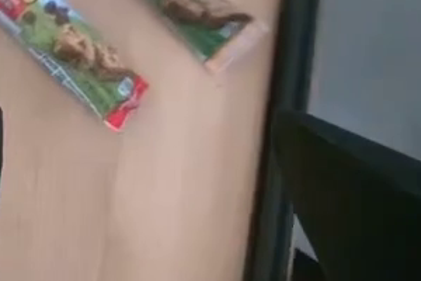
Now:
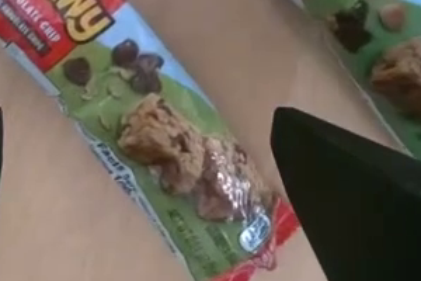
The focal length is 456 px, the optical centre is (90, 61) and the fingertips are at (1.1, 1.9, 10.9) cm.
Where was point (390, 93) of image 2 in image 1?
[171, 11]
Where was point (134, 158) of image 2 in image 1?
[62, 58]
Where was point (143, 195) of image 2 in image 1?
[69, 78]
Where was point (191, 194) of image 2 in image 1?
[92, 69]
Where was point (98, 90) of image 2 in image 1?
[40, 26]
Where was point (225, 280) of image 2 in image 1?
[116, 114]
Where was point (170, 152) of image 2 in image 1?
[78, 49]
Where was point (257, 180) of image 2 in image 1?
[122, 62]
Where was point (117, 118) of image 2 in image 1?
[51, 38]
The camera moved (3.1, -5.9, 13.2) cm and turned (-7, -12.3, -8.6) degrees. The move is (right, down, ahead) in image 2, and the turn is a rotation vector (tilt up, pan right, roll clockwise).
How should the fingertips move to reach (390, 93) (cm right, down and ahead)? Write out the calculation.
In image 1: (171, 11)
Lens distortion: small
Without the rotation = (171, 11) rotated by (7, 12.3, 8.6) degrees = (292, -30)
Disparity in y = -30 − 93 = -123 px
Pixels from centre = -30 − 61 = -91 px
Depth = (focal length × move down − pixels from centre × move ahead) / disparity = (456 × (-5.9) − (-91) × 13.2) / (-123) = (-2690.4 − (-1201.2)) / (-123) = -1489.2 / (-123) = 12.1 cm
Right of the camera = (x − centre x) × depth / focal length = (390 − 90) × 12.1 / 456 = 8.0 cm
Down from the camera = (y − centre y) × depth / focal length = (93 − 61) × 12.1 / 456 = 0.8 cm
Offset = (right, down, depth) − fingertips = (8.0, 0.8, 12.1) − (1.1, 1.9, 10.9) = (6.9, -1.1, 1.2) cm
Is that point where the fingertips would close? no
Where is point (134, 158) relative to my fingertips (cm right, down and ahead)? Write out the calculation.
In image 1: (62, 58)
Lens distortion: small
Without the rotation = (62, 58) rotated by (7, 12.3, 8.6) degrees = (165, 5)
Disparity in y = 5 − 158 = -153 px
Pixels from centre = 5 − 61 = -56 px
Depth = (focal length × move down − pixels from centre × move ahead) / disparity = (456 × (-5.9) − (-56) × 13.2) / (-153) = (-2690.4 − (-739.2)) / (-153) = -1951.2 / (-153) = 12.8 cm
Right of the camera = (x − centre x) × depth / focal length = (134 − 90) × 12.8 / 456 = 1.2 cm
Down from the camera = (y − centre y) × depth / focal length = (158 − 61) × 12.8 / 456 = 2.7 cm
Offset = (right, down, depth) − fingertips = (1.2, 2.7, 12.8) − (1.1, 1.9, 10.9) = (0.1, 0.8, 1.9) cm
Is that point where the fingertips would close? maybe
